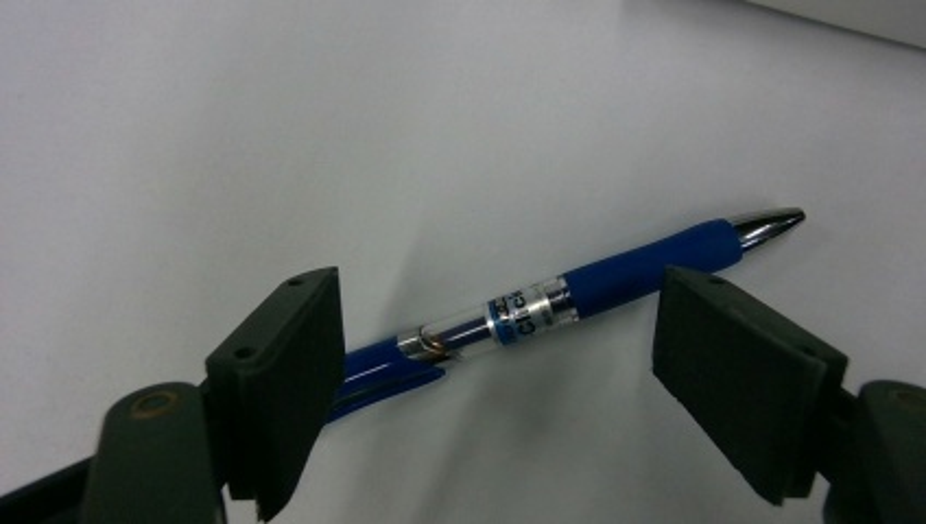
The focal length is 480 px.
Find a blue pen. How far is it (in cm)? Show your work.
Location: (394, 365)
Endpoints: (552, 278), (569, 323)
Size in pixels = sqrt((569 - 552)**2 + (323 - 278)**2) = 48 px
Physical size ~ 1.1 cm
Depth = focal length * physical size / size in pixels = 480 * 1.1 / 48 = 11.0 cm
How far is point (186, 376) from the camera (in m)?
0.136
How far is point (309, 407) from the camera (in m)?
0.078
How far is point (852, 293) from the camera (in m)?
0.109
